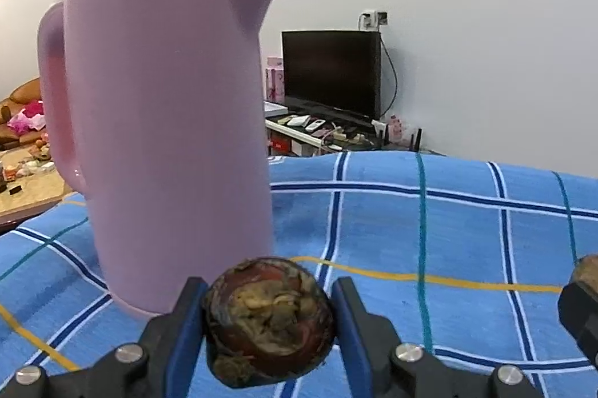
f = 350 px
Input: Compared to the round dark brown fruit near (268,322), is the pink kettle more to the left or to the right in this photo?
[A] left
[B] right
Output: [A]
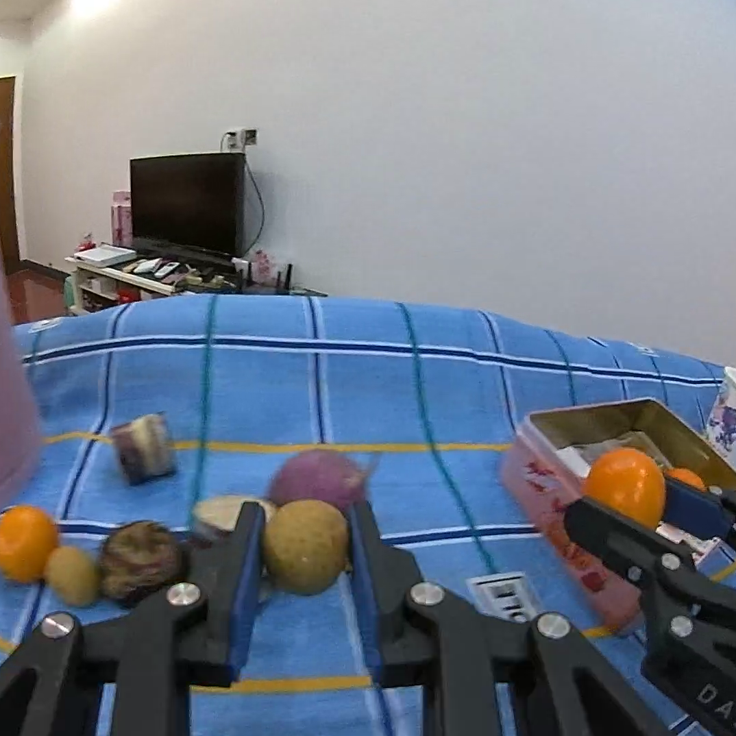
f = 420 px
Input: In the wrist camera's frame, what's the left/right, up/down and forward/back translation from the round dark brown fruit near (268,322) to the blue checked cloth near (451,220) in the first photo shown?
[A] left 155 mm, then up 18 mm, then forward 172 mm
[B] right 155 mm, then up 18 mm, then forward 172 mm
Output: [B]
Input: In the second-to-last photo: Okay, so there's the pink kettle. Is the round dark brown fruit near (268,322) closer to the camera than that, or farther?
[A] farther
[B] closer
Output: [B]
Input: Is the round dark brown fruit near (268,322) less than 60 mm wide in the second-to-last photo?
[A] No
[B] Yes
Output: [B]
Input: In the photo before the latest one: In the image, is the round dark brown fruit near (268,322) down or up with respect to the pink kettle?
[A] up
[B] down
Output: [B]
